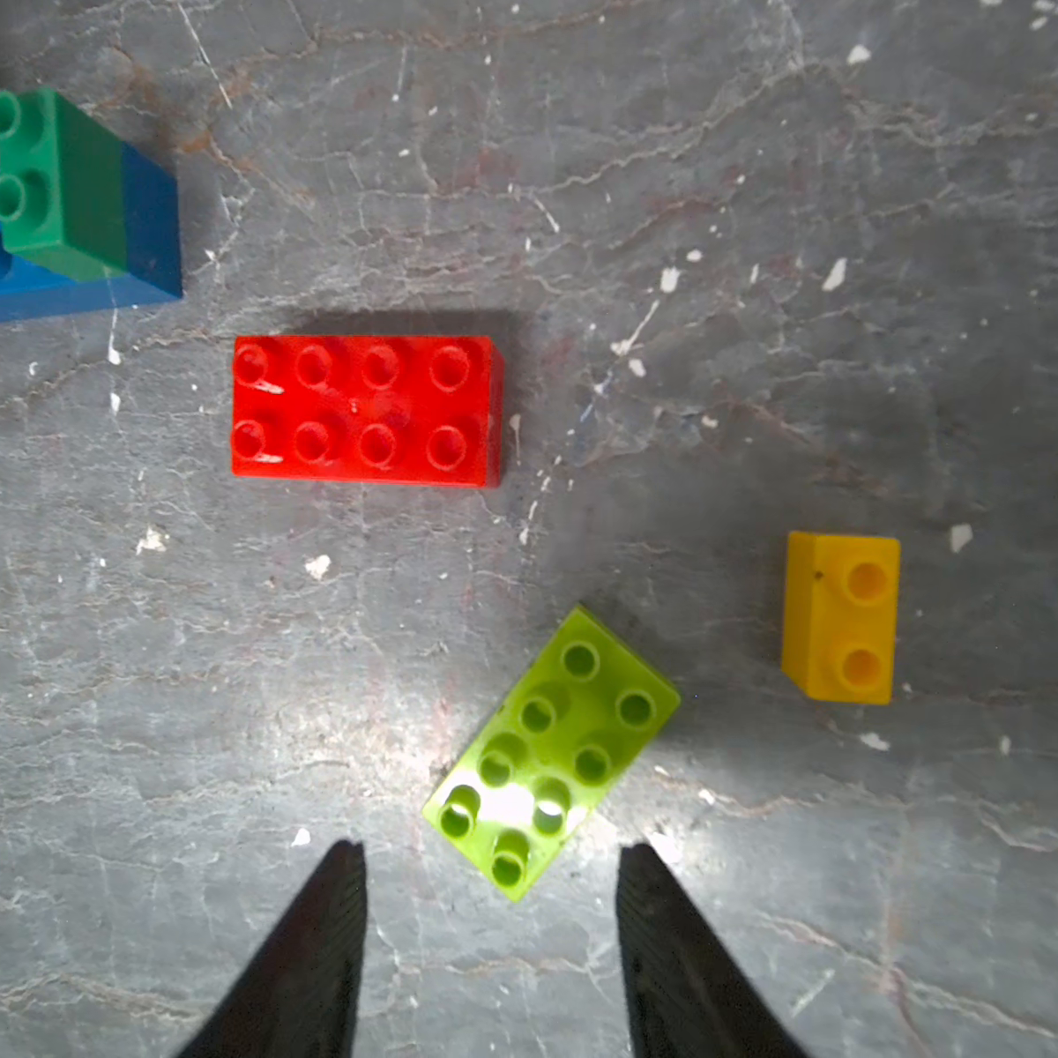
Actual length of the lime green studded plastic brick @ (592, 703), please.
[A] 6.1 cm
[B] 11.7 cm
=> A
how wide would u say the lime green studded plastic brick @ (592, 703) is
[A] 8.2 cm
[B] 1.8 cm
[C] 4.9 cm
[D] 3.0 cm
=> D
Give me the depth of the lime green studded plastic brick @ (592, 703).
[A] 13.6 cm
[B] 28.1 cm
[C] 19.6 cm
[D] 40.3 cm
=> A
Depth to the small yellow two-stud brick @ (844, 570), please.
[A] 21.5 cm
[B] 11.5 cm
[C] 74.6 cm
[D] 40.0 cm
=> B
